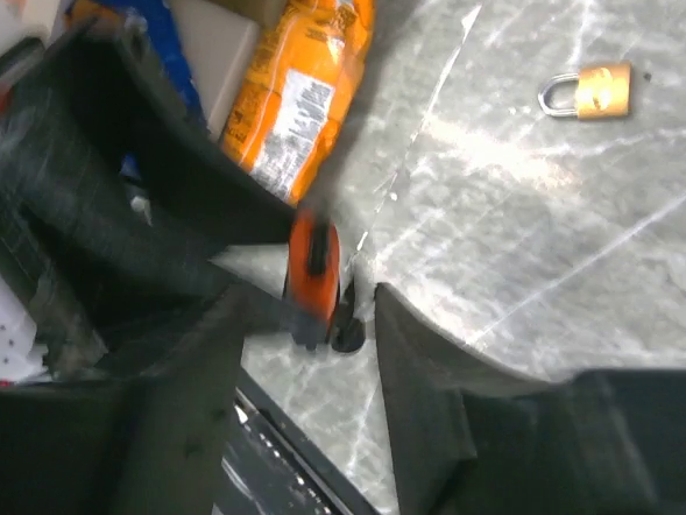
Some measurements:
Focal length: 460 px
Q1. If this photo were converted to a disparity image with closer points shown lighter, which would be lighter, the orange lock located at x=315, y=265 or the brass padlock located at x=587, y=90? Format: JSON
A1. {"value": "the orange lock"}

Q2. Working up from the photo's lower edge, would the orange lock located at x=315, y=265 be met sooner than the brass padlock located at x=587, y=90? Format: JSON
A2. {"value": "yes"}

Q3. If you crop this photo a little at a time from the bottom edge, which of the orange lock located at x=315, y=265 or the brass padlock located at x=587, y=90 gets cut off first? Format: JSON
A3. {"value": "the orange lock"}

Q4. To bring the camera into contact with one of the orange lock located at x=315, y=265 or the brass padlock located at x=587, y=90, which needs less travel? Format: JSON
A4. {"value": "the orange lock"}

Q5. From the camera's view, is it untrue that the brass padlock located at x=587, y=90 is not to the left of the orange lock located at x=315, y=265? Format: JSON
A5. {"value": "no"}

